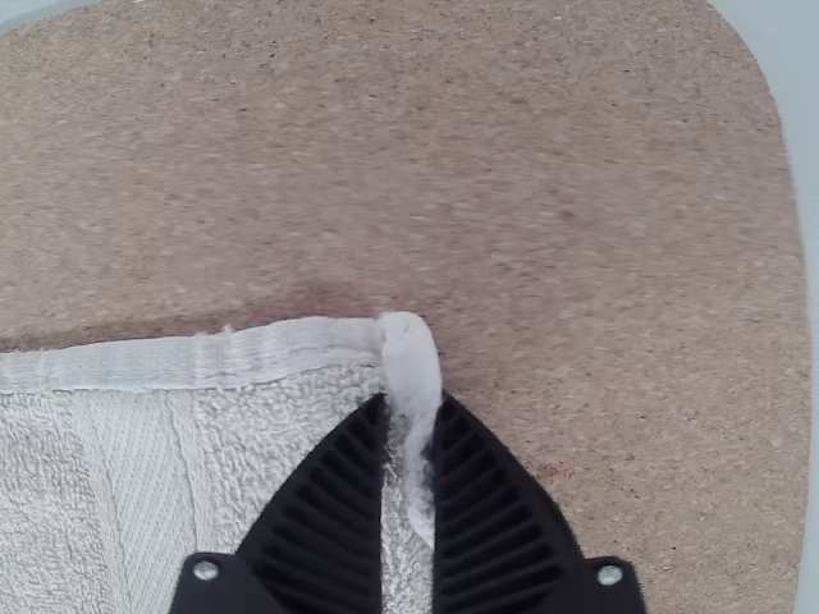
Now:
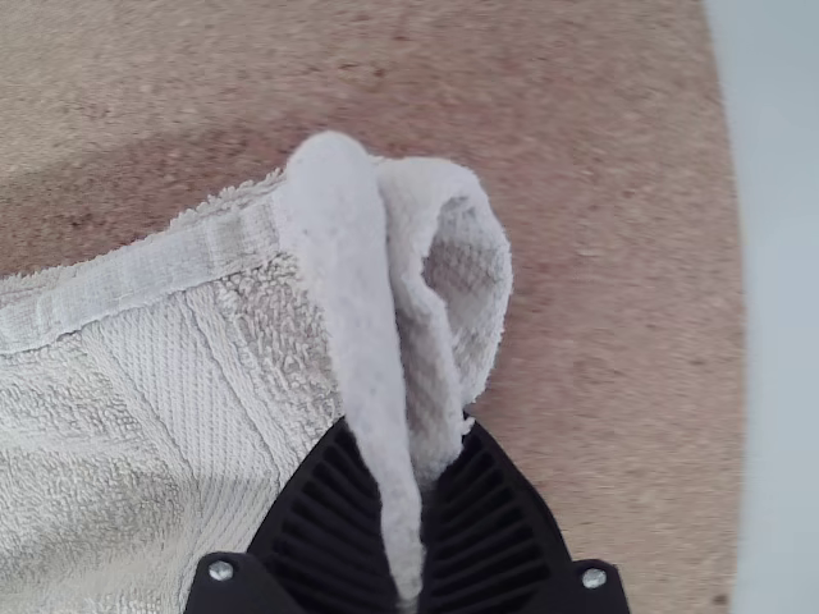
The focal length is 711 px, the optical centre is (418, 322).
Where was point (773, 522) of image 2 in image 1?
out of view
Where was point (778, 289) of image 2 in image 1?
out of view
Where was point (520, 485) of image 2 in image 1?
on the gripper
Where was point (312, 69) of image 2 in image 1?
hidden
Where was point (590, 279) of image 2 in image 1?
out of view
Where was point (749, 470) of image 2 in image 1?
out of view
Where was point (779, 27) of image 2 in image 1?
out of view
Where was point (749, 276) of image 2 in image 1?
out of view
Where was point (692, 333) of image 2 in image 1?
out of view
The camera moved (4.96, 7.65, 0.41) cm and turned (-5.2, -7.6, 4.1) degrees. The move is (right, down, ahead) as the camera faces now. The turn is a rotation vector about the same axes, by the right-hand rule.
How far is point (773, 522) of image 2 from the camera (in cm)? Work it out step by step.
Match in image 1: out of view, so can't triangulate
Depth by eye ≈ 12.2 cm
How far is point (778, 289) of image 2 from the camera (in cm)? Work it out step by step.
Match in image 1: out of view, so can't triangulate
Depth by eye ≈ 11.7 cm
